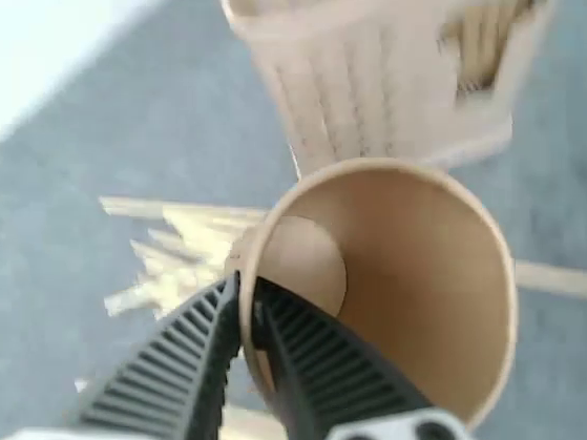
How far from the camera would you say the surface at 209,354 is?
9.9 centimeters
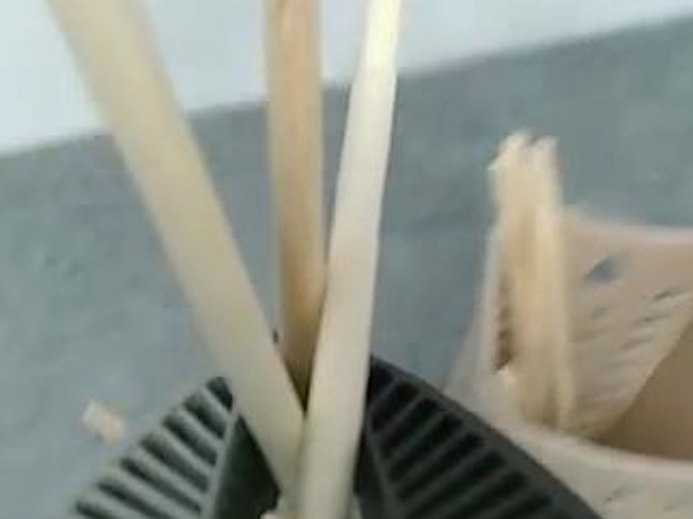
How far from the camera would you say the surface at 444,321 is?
44.1 centimeters
